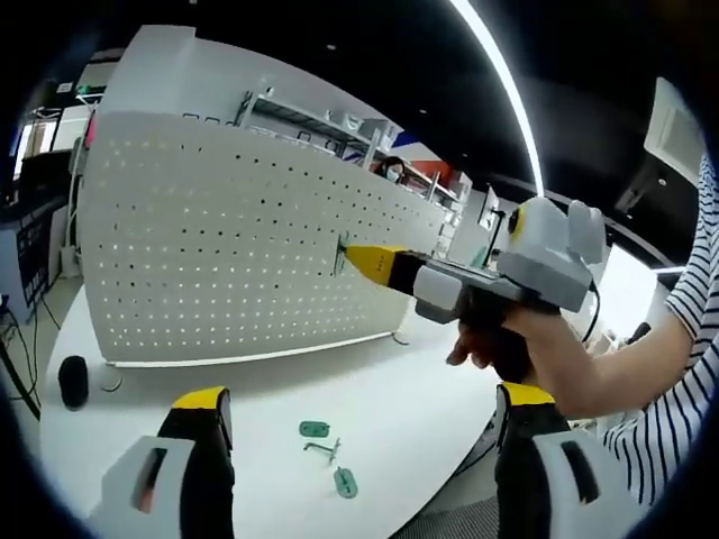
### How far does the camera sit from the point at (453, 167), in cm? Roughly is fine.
440 centimeters

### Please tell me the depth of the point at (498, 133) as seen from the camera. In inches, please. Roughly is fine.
103 inches

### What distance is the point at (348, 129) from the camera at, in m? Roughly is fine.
2.33 meters

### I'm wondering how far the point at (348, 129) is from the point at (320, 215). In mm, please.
2529 millimeters

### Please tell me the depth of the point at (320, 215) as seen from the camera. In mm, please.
361 millimeters

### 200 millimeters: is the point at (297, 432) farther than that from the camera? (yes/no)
Yes

